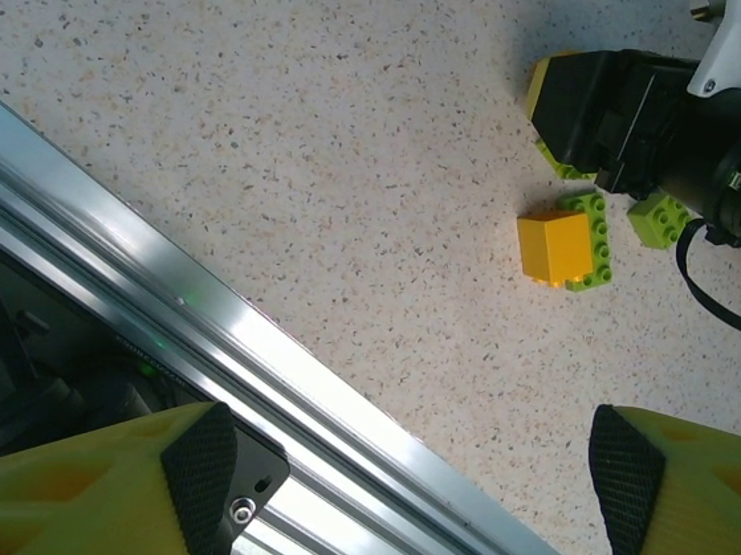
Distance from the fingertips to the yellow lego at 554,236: twenty-four centimetres.
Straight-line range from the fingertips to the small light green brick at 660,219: thirty-one centimetres.
